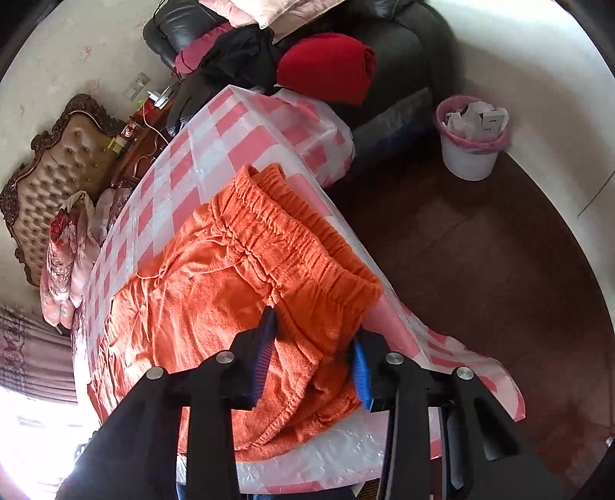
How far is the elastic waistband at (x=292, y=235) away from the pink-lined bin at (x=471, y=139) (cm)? Around 68 cm, point to point.
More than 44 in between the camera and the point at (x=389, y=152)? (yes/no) No.
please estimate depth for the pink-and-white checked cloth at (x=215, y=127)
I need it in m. That's 0.31 m.
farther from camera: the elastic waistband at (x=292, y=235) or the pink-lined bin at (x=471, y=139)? The pink-lined bin is deeper.
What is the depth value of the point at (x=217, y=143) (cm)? Approximately 29 cm.
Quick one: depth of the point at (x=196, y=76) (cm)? Estimated at 56 cm.
